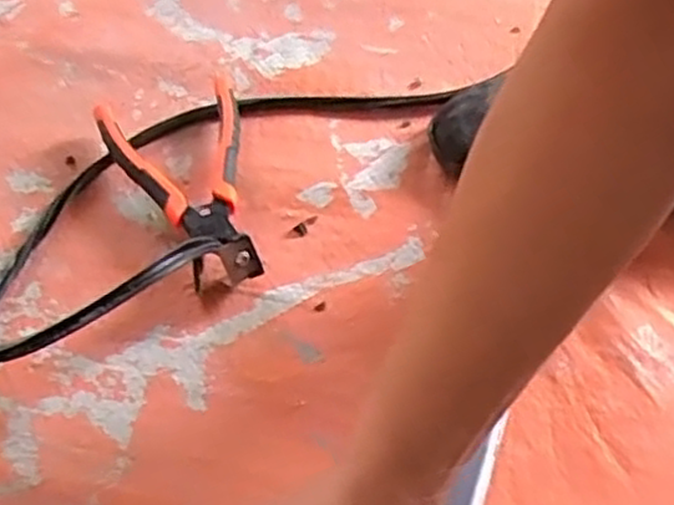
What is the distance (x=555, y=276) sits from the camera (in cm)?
31.0

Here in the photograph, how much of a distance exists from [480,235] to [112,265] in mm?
271

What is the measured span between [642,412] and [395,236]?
174 mm

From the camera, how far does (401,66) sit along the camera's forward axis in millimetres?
615

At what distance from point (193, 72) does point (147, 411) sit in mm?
271

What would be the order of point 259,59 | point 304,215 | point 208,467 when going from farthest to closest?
point 259,59 → point 304,215 → point 208,467

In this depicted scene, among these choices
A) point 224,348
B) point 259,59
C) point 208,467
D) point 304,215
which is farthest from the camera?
point 259,59

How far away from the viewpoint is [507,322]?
31.5 cm

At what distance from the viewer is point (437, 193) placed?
1.805 feet

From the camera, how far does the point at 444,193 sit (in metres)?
0.553

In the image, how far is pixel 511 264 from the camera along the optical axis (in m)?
0.308

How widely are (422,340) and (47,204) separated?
1.044ft

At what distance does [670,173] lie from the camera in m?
0.307

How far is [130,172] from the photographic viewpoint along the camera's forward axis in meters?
0.530

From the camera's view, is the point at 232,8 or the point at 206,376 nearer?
the point at 206,376

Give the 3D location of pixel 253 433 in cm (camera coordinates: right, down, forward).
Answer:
(-4.6, 10.0, 44.7)

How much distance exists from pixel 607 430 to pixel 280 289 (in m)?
0.201

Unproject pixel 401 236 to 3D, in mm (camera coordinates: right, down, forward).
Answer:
(41, -10, 530)

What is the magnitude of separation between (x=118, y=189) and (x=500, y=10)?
0.335m

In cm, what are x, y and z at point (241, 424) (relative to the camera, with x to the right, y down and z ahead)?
(-5.3, 9.6, 44.9)

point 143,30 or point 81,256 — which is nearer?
point 81,256

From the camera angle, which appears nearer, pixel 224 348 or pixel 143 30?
pixel 224 348

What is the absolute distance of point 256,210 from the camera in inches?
21.03
